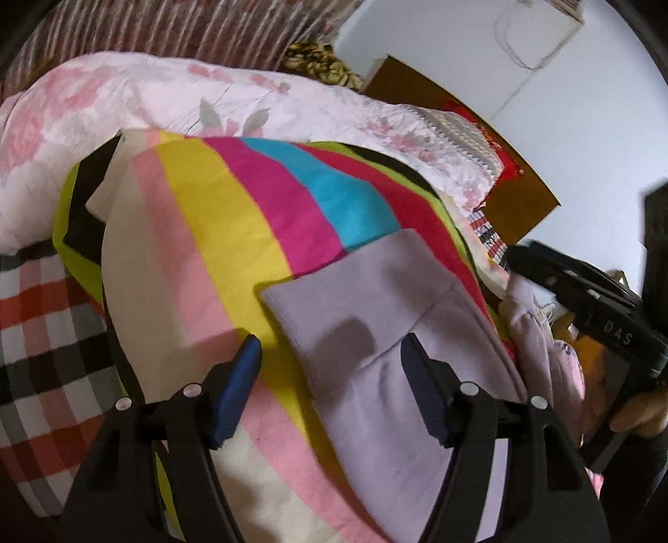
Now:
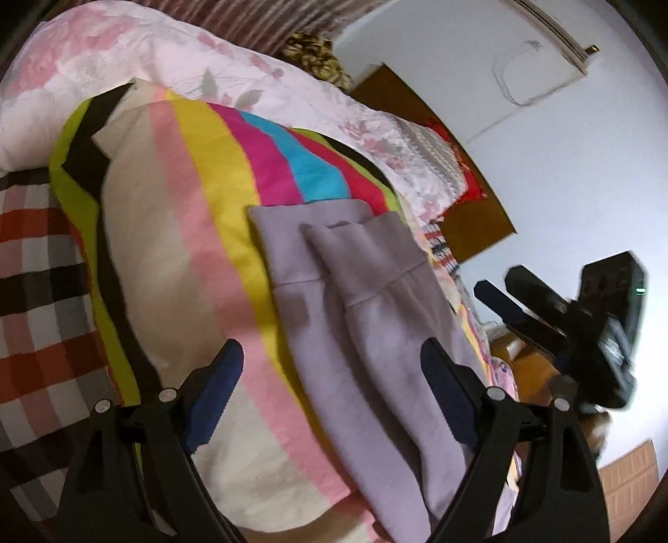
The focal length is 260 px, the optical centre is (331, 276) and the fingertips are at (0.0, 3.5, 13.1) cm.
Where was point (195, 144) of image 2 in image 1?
[187, 197]
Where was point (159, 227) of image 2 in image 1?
[157, 314]
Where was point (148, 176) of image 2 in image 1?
[138, 248]
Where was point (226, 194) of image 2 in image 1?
[231, 253]
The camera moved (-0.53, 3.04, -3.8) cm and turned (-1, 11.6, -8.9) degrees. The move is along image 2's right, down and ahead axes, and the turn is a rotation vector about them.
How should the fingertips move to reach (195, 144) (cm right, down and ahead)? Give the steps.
In image 1: (187, 197)
Lens distortion: too large to triangulate
Depth by eye ≈ 15.4 cm
Right of the camera ≈ -10.0 cm
Down from the camera ≈ -9.7 cm
From the fingertips = (right, down, depth) − fingertips = (-10.0, -9.7, 15.4) − (0.0, 3.5, 13.1) = (-10.0, -13.2, 2.3) cm
Between the fingers? no
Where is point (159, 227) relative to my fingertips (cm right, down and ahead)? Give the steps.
In image 1: (157, 314)
Lens distortion: large, but it has little effect on this depth
Corrected for the turn = (157, 314) rotated by (1, -11.6, 8.9) degrees = (63, 279)
Disparity in x = 63 − 159 = -96 px
Pixels from centre = 63 − 331 = -268 px
Depth = (focal length × move right − pixels from centre × move ahead) ÷ disparity = (260 × (-0.53) − (-268) × (-3.8)) ÷ (-96) = (-137.8 − 1018.4) ÷ (-96) = -1156.2 ÷ (-96) = 12.0 cm
Right of the camera ≈ -9.6 cm
Down from the camera ≈ -2.8 cm
From the fingertips = (right, down, depth) − fingertips = (-9.6, -2.8, 12.0) − (0.0, 3.5, 13.1) = (-9.6, -6.3, -1.1) cm
Between the fingers? no
